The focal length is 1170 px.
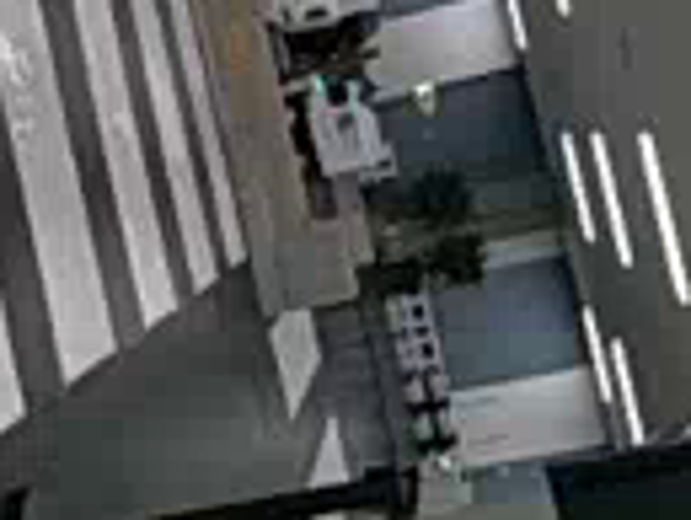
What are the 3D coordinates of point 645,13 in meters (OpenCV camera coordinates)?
(1.915, -1.611, 7.715)

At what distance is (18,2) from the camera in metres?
3.47

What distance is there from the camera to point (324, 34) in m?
10.37

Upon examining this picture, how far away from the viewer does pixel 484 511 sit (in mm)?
3093

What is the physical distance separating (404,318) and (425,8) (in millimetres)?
4091

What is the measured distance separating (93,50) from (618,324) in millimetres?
8889

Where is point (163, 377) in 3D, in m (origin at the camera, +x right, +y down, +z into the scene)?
(-0.674, 0.424, 4.277)

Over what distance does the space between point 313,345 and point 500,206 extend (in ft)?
24.13

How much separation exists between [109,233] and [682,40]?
4.24m

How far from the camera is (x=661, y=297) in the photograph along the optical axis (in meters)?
9.62

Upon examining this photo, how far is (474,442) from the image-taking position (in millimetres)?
15602

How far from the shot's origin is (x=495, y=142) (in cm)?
1544.5

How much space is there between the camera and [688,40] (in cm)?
679.4

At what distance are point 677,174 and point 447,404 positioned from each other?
7988 millimetres

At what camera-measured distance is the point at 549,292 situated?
15.49m

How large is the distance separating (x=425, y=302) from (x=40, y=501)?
1283.3 cm

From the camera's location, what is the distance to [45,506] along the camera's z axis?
292.2cm

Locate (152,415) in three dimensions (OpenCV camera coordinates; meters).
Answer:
(-0.678, 0.533, 4.077)
